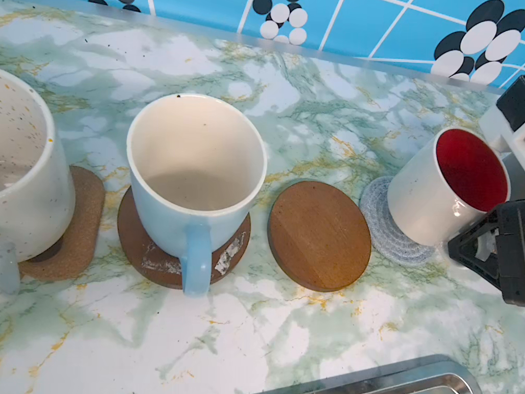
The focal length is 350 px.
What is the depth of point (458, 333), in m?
0.374
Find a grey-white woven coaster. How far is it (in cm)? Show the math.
Location: (379, 224)
Edge pixels: (366, 186), (415, 266)
Apparent span = sqrt((415 - 366)^2 + (266 - 186)^2) = 94 px
Actual span ≈ 9.9 cm
Depth = focal length * actual span / apparent span = 350 * 9.9 / 94 = 36.9 cm
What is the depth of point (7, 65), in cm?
31.3
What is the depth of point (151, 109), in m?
0.214
